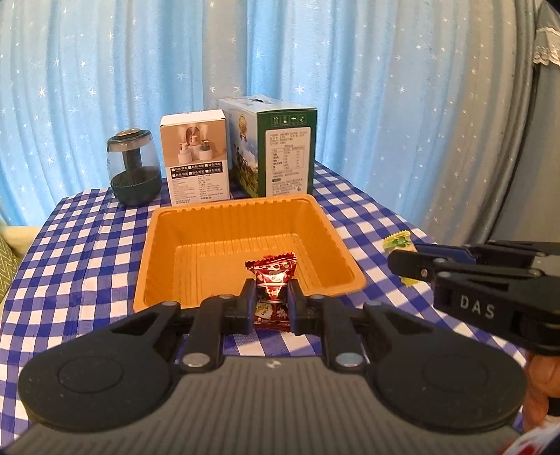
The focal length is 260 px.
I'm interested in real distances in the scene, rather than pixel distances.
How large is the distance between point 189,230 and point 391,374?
0.405 metres

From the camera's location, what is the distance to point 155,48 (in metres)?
0.584

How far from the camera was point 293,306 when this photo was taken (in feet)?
0.350

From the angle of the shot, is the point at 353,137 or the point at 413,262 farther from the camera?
the point at 353,137

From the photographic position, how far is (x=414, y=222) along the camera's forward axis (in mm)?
1117

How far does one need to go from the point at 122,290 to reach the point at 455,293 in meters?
0.402

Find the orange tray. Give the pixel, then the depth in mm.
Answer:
[161,242], 366 mm

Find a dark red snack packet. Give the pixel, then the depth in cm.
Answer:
[273, 280], 15.1 cm

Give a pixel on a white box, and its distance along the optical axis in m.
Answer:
[196,161], 0.510 m

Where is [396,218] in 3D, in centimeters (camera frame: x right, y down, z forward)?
(26.4, -0.6, 51.7)

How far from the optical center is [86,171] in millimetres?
775

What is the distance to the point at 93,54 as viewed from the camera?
1.791 feet

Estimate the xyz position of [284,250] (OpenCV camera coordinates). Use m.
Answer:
(0.020, 0.049, 0.429)

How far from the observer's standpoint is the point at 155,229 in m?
0.360

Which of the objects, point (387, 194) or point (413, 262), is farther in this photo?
point (387, 194)

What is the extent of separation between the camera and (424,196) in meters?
1.024

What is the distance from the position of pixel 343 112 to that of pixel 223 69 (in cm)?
42.5

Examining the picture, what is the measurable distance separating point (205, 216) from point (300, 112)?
25.4 centimetres

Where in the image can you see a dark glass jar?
(133, 172)

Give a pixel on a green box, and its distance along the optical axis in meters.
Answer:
(277, 151), 0.473 meters

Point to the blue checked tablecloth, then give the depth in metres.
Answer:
(70, 266), 0.360 metres

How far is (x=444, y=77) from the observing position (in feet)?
2.306
